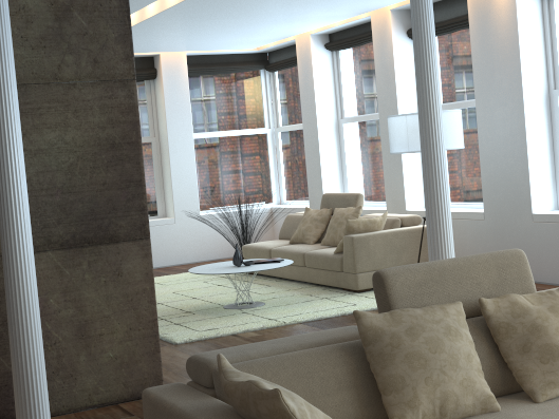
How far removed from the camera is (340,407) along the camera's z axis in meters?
3.58

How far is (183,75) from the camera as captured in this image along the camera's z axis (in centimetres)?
1324

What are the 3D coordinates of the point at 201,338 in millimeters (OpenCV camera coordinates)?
(-646, 1061, 7725)

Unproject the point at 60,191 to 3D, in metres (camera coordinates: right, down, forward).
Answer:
(-1.32, -0.11, 5.61)

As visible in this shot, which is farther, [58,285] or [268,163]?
[268,163]

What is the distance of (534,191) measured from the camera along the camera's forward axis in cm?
915

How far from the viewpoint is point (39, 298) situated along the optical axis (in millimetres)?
5559

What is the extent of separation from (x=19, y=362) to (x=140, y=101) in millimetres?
8472

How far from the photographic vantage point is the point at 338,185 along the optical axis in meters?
12.7

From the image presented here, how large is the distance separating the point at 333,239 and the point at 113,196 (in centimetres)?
485

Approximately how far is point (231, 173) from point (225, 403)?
1069 centimetres

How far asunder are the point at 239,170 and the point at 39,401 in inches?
353

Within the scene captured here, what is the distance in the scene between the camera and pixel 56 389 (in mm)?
5614

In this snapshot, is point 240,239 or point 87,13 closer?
point 87,13

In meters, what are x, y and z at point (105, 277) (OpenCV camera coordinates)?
(-1.08, 0.42, 5.75)

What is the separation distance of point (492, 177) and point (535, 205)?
0.59 meters

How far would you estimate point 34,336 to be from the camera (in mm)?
5242

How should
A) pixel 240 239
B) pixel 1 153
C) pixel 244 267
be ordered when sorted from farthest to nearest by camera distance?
1. pixel 240 239
2. pixel 244 267
3. pixel 1 153

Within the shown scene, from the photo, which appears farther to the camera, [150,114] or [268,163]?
[268,163]

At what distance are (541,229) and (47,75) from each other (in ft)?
17.5

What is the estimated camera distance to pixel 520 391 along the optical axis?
157 inches

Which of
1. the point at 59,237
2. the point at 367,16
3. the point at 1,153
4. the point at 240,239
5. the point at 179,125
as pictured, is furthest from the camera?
the point at 179,125

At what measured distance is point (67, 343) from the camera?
5.64m
